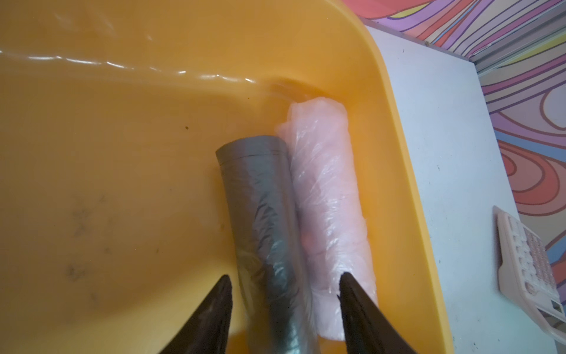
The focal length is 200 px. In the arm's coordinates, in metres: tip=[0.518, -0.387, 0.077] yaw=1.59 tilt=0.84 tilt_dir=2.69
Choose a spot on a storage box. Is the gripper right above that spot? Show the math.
Storage box: pixel (122, 153)
Where the gripper would land: (273, 280)
Error right in the image ≈ -0.083 m
Error up in the image ≈ 0.067 m
Image right, in the arm's axes = (cos(yaw), sin(yaw)) = (cos(1.59), sin(1.59)) = (-0.019, 1.000)
Image up, in the arm's axes = (-sin(yaw), cos(yaw)) = (-1.000, -0.019)
Move = error right × image right + error up × image up = -0.083 × (-0.019, 1.000) + 0.067 × (-1.000, -0.019) = (-0.065, -0.084) m
New position = tip + move = (0.518, -0.387) + (-0.065, -0.084) = (0.453, -0.471) m
Length of the move = √((-0.065)² + (-0.084)²) = 0.106 m
Lined up (within 0.02 m)? 0.106 ≥ 0.02, so no
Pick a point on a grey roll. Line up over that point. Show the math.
Grey roll: pixel (260, 215)
Where the gripper would land: (273, 280)
Error right in the image ≈ -0.008 m
Error up in the image ≈ 0.032 m
Image right, in the arm's axes = (cos(yaw), sin(yaw)) = (cos(1.59), sin(1.59)) = (-0.019, 1.000)
Image up, in the arm's axes = (-sin(yaw), cos(yaw)) = (-1.000, -0.019)
Move = error right × image right + error up × image up = -0.008 × (-0.019, 1.000) + 0.032 × (-1.000, -0.019) = (-0.032, -0.009) m
New position = tip + move = (0.518, -0.387) + (-0.032, -0.009) = (0.486, -0.396) m
Length of the move = √((-0.032)² + (-0.009)²) = 0.033 m
Lined up before moving (within 0.02 m)? 0.033 ≥ 0.02, so no
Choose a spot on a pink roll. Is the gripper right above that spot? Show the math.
Pink roll: pixel (325, 199)
Where the gripper would land: (273, 280)
Error right in the image ≈ 0.035 m
Error up in the image ≈ 0.042 m
Image right, in the arm's axes = (cos(yaw), sin(yaw)) = (cos(1.59), sin(1.59)) = (-0.019, 1.000)
Image up, in the arm's axes = (-sin(yaw), cos(yaw)) = (-1.000, -0.019)
Move = error right × image right + error up × image up = 0.035 × (-0.019, 1.000) + 0.042 × (-1.000, -0.019) = (-0.043, 0.034) m
New position = tip + move = (0.518, -0.387) + (-0.043, 0.034) = (0.475, -0.353) m
Length of the move = √((-0.043)² + 0.034²) = 0.055 m
Lined up (within 0.02 m)? 0.055 ≥ 0.02, so no
